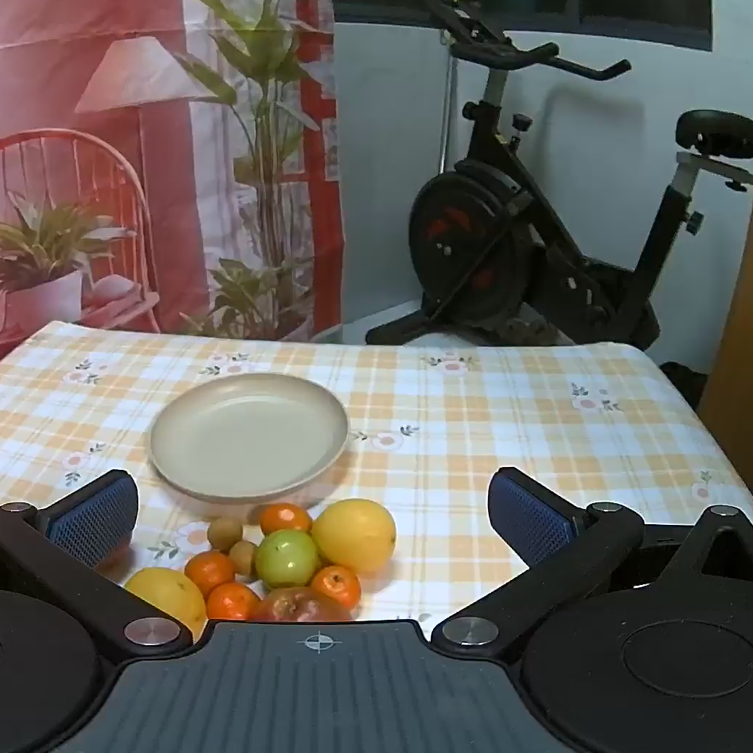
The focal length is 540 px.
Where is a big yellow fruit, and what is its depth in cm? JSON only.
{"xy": [354, 536], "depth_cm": 37.0}
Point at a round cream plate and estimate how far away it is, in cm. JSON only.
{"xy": [249, 438], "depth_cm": 54.1}
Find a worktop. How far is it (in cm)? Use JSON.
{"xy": [519, 420], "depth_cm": 54.6}
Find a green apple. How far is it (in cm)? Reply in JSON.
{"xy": [289, 559], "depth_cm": 36.6}
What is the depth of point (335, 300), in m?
1.357
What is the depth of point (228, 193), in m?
1.039
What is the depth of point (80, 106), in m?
0.757
